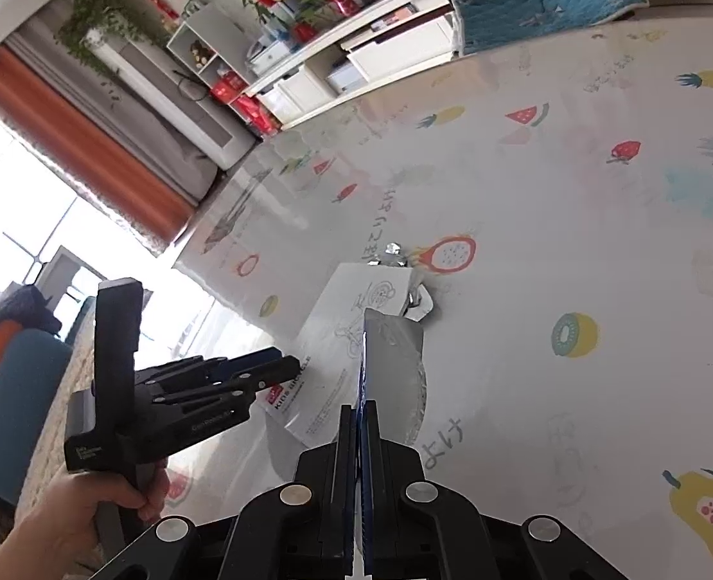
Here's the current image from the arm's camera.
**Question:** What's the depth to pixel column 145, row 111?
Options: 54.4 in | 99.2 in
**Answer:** 99.2 in

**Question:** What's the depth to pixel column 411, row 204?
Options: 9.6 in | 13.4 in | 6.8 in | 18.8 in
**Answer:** 13.4 in

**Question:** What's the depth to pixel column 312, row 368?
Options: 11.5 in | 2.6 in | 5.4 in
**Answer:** 11.5 in

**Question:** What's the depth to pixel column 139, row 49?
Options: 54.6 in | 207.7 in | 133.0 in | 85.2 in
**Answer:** 85.2 in

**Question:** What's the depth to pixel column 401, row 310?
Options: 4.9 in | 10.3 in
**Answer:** 10.3 in

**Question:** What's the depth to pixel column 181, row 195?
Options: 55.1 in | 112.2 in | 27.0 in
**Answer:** 112.2 in

